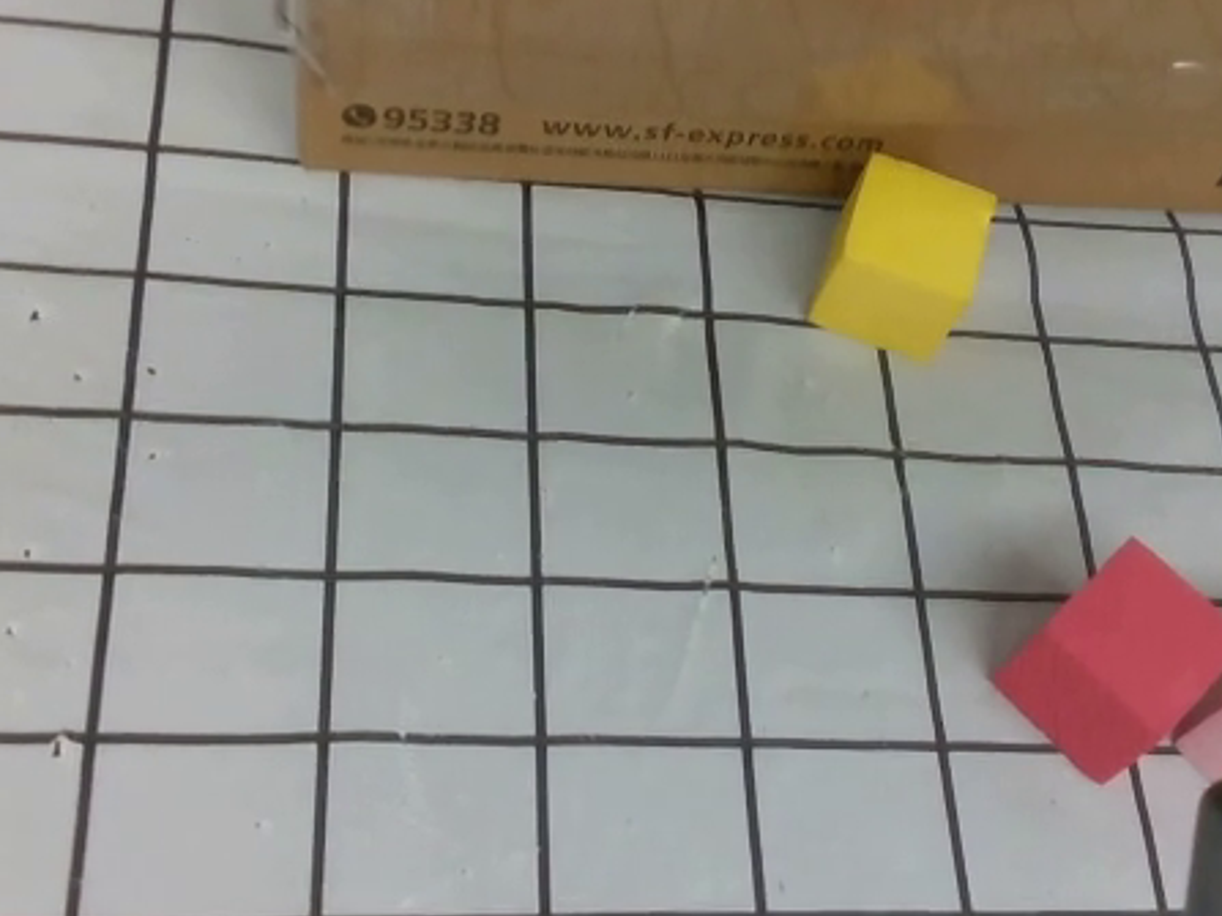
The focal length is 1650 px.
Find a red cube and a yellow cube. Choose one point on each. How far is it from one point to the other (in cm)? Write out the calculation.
Red cube: pixel (1135, 649), depth ≈ 37.7 cm
Yellow cube: pixel (911, 239), depth ≈ 42.4 cm
Difference across the image ≈ 11.0 cm
Depth difference = 42.4 - 37.7 = 4.7 cm
Straight-line distance = √(difference across the image² + depth difference²) = √(11.0² + 4.7²) = 12.0 cm
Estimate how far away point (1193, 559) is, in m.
0.437
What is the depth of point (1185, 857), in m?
0.394
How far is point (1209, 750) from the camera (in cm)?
39.8
